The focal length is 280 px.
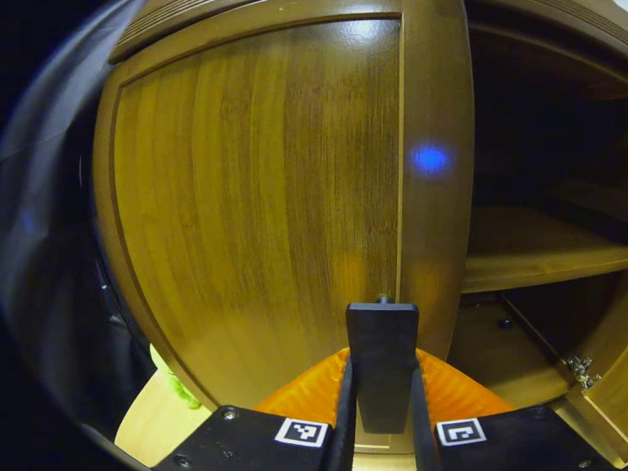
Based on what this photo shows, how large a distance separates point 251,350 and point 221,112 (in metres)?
0.16

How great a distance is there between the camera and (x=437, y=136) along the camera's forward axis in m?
0.09

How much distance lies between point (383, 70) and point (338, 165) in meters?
0.05

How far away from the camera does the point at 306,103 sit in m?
0.10

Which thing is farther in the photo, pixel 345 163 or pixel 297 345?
pixel 297 345

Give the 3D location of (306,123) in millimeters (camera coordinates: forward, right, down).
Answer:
(100, -5, -51)

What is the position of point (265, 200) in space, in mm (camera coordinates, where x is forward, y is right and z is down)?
(118, -22, -17)

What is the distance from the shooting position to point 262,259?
0.430 feet

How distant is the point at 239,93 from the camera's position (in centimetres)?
10.0

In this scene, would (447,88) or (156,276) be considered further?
(156,276)

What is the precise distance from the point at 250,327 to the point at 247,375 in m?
0.07

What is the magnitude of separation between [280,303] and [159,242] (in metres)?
0.08

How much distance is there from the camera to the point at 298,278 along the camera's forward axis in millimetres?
132

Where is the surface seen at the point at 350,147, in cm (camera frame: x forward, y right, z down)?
(10.1, 1.3, -4.0)

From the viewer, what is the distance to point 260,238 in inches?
4.98

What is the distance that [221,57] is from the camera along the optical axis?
0.09 meters

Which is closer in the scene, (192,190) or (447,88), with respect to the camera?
(447,88)

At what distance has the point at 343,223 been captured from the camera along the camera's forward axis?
4.54 inches

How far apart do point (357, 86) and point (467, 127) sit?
0.157 feet

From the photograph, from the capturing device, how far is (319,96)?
94mm

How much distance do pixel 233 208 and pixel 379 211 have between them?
0.219 feet
